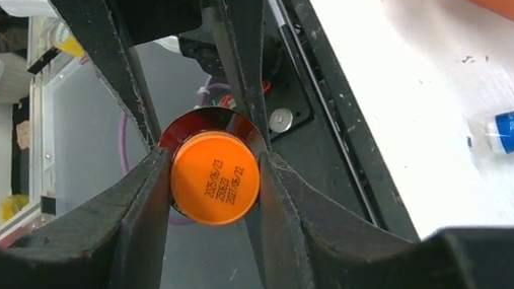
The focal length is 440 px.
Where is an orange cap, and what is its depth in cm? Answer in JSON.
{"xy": [215, 168], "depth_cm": 13.8}
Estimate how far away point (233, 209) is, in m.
0.138
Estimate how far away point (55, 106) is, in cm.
88.8
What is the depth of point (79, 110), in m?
0.819
